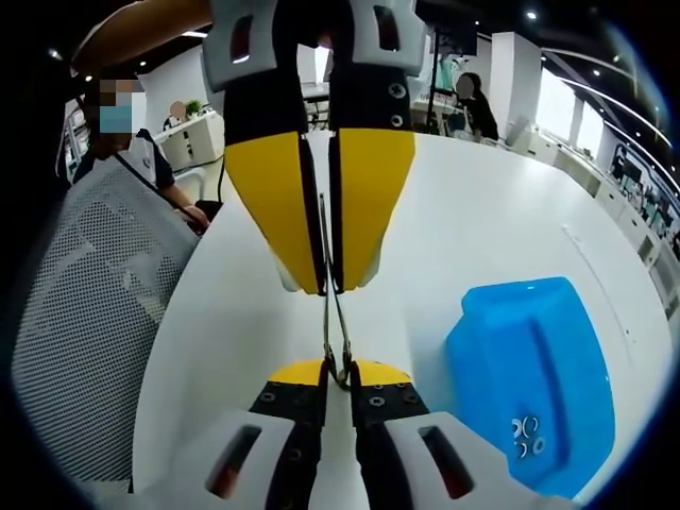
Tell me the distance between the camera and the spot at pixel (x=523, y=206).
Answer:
The depth is 29.1 centimetres.
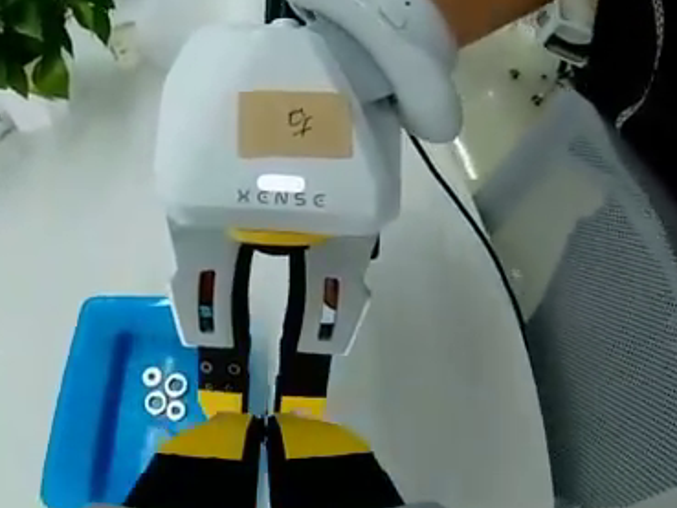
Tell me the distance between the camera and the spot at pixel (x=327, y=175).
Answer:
The depth is 8.3 centimetres.
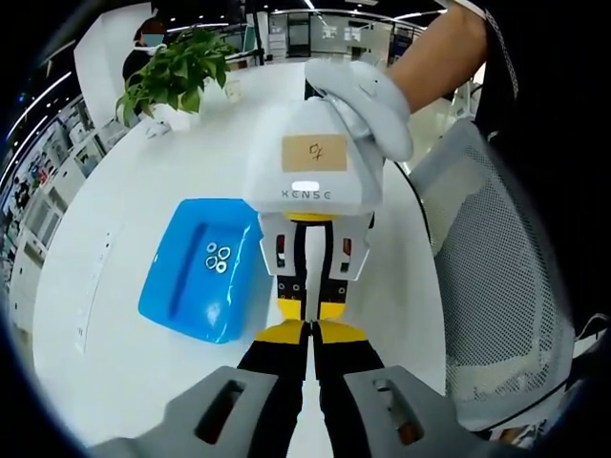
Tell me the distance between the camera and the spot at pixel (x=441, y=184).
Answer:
The depth is 29.8 centimetres.
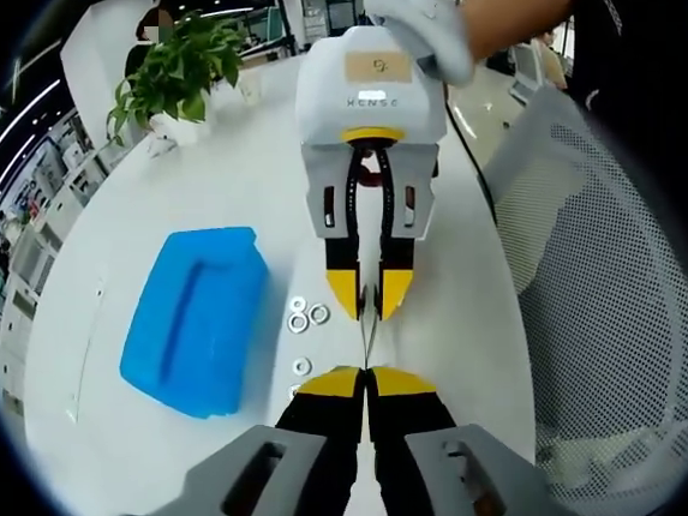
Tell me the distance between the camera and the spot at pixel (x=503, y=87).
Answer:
The depth is 249.9 centimetres.
